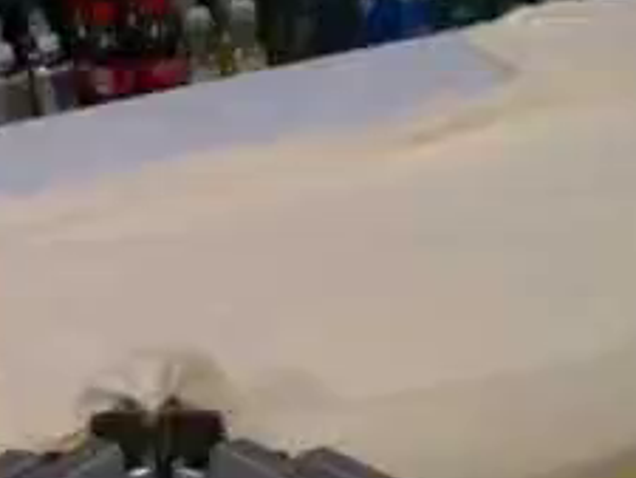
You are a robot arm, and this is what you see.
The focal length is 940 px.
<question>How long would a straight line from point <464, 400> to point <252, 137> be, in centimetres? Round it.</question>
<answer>About 22 cm</answer>
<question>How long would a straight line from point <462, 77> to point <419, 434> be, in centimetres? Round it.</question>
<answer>About 29 cm</answer>
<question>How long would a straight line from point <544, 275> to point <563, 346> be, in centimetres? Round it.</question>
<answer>About 4 cm</answer>
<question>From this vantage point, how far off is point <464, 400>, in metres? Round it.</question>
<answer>About 0.34 m</answer>
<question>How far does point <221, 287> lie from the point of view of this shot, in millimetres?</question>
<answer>About 396 mm</answer>
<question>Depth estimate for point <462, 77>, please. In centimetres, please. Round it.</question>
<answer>About 57 cm</answer>
